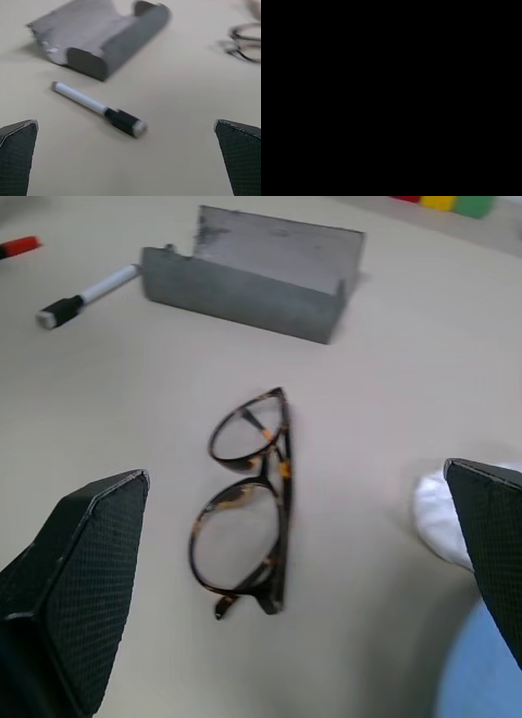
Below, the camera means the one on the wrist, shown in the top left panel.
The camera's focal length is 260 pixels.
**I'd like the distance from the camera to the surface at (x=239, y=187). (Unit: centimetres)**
8.8

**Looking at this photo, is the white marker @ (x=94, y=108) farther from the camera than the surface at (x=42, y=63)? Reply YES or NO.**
NO

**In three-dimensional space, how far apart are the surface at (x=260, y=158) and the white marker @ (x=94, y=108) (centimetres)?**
17.2

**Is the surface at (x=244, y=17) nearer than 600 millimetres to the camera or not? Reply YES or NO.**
YES

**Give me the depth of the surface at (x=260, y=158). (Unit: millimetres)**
76

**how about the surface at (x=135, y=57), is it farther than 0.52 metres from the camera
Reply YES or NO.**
NO

